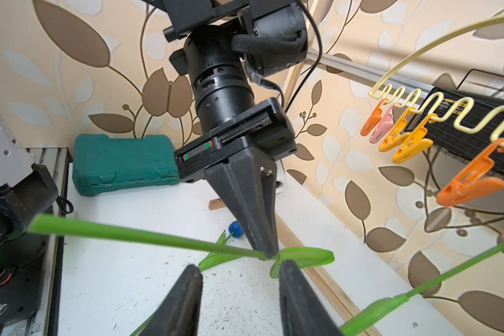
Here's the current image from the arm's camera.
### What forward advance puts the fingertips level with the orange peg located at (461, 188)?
~114 millimetres

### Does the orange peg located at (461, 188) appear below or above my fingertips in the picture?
above

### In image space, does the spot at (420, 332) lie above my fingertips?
no

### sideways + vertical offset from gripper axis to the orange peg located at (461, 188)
232 millimetres to the right; 30 millimetres down

